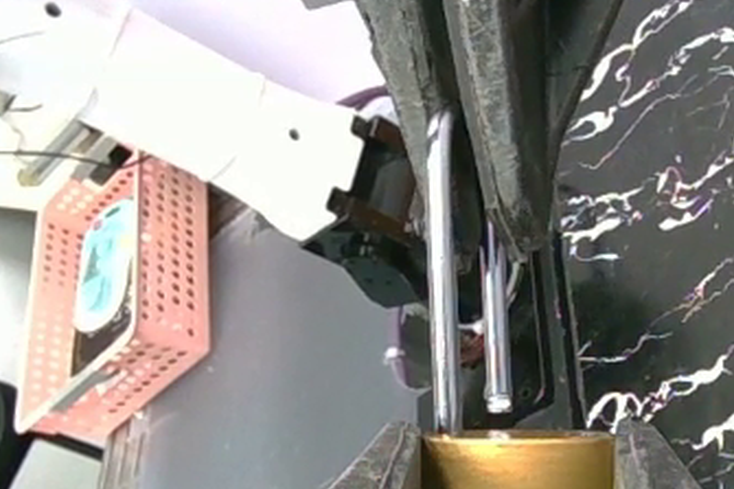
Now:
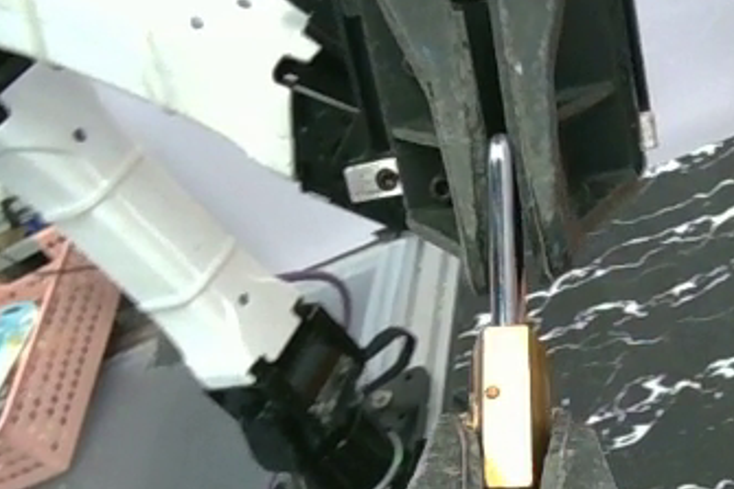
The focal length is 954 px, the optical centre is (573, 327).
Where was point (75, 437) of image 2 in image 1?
[207, 319]
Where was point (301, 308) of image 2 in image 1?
[359, 127]
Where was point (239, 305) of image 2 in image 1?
[292, 143]
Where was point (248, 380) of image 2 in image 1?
[331, 217]
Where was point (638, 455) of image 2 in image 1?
out of view
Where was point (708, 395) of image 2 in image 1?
out of view
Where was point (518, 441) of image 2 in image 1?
moved
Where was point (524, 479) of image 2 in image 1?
moved
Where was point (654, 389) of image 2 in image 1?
out of view
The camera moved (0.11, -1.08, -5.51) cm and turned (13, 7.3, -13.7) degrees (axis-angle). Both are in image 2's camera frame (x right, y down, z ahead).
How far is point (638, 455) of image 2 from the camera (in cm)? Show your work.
In image 1: out of view, so can't triangulate
Depth by eye ~ 57.4 cm
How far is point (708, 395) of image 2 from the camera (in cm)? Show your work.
In image 1: out of view, so can't triangulate
Depth by eye ~ 58.1 cm
